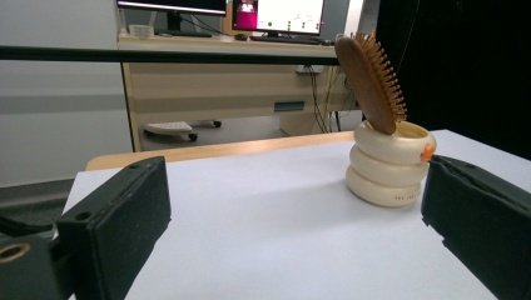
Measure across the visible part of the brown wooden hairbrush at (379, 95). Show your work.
Actual size ≈ 11.5 cm
Edges: (353, 39), (395, 129)
Apparent size = sqrt((395 - 353)^2 + (129 - 39)^2) = 99 px
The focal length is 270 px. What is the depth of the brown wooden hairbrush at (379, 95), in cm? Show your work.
Distance from the camera = focal length * actual size / apparent size = 270 * 11.5 / 99 = 31.4 cm
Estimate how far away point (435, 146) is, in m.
0.334
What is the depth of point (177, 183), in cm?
38.3
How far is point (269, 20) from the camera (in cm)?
175.6
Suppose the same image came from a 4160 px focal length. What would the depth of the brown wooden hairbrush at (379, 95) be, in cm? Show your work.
Distance from the camera = focal length * actual size / apparent size = 4160 * 11.5 / 99 = 483.2 cm
